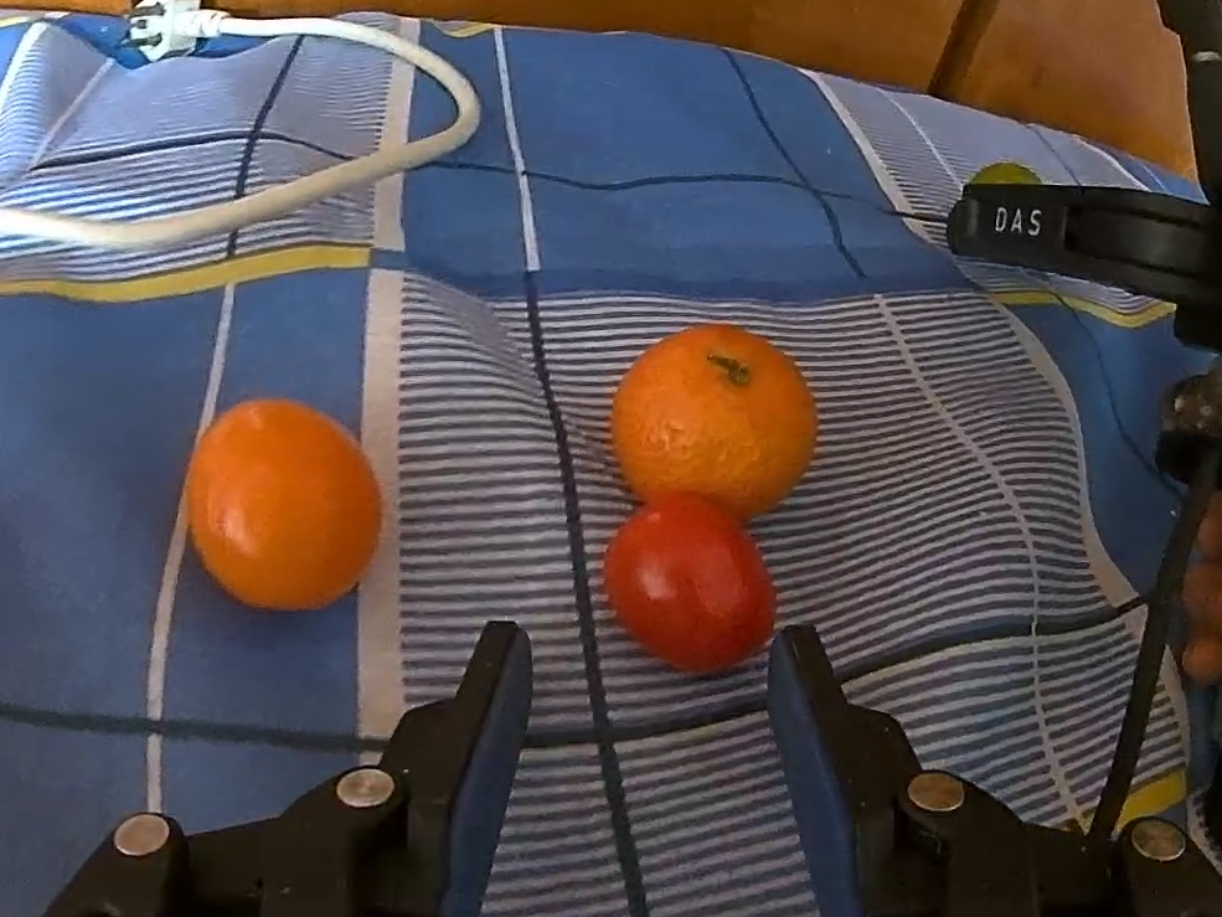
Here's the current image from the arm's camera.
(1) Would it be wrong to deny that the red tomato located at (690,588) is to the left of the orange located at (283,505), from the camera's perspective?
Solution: no
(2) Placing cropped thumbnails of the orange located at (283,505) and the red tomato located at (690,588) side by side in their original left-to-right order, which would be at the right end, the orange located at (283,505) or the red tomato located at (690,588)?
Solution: the red tomato
